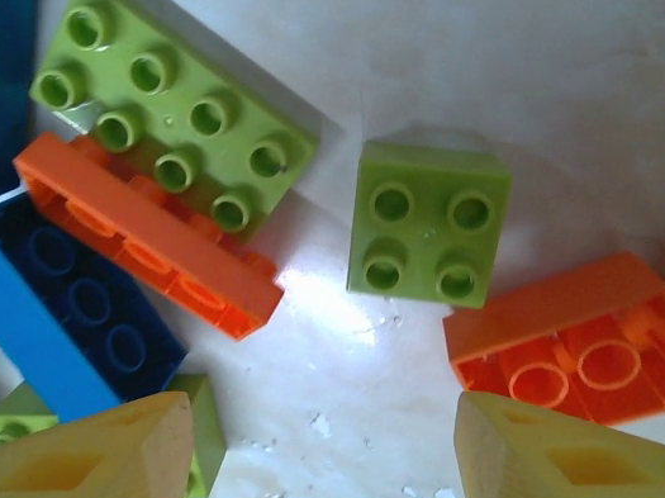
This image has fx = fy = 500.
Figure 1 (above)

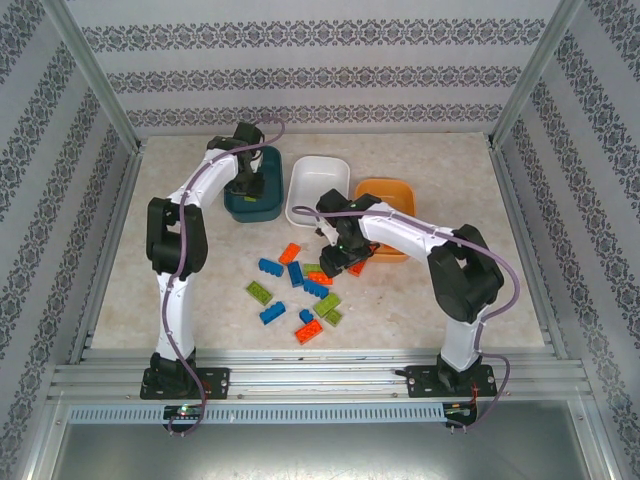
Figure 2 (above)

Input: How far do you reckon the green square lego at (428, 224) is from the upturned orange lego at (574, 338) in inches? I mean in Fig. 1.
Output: 1.7 in
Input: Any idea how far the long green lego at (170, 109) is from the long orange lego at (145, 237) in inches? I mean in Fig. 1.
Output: 1.2 in
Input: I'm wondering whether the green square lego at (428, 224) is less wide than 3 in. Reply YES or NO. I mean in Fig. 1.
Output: YES
